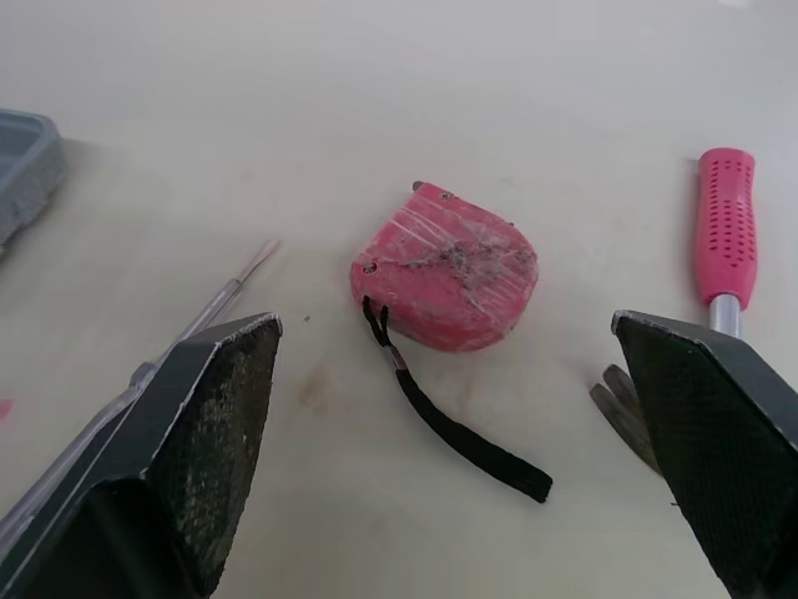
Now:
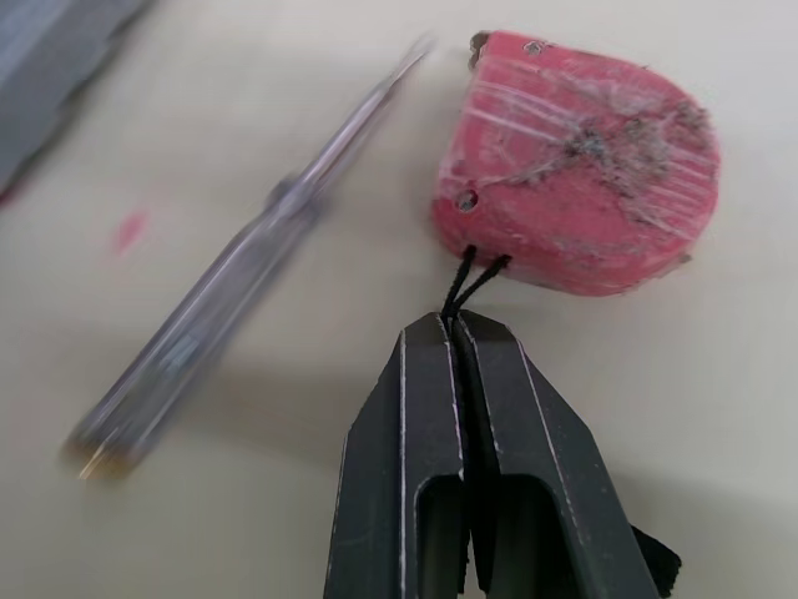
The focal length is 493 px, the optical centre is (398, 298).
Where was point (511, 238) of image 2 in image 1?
moved
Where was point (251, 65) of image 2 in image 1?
[136, 250]
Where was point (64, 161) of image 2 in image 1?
out of view
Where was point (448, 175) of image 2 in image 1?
moved
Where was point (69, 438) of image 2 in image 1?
out of view
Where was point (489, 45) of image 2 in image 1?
moved
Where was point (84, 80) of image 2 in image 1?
out of view
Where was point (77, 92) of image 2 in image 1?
out of view
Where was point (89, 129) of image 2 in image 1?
out of view
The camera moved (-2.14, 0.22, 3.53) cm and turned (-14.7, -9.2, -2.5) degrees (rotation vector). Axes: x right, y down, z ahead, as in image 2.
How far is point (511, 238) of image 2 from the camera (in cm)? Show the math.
Match in image 1: it moved, so can't triangulate
Depth by eye: about 9.9 cm
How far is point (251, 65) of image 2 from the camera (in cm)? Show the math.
Match in image 1: (136, 250)
Lens distortion: small
Without the rotation = (136, 250) rotated by (14.7, 9.2, 2.5) degrees = (223, 114)
Parallax in y = 114 - 65 = 49 px
Pixels from centre = 114 - 298 = -184 px
Depth = (focal length * move down - pixels from centre * move ahead) / parallax = (493 * 0.22 - (-184) * 3.53) / 49 = (108.46 - (-649.52)) / 49 = 757.98 / 49 = 15.5 cm
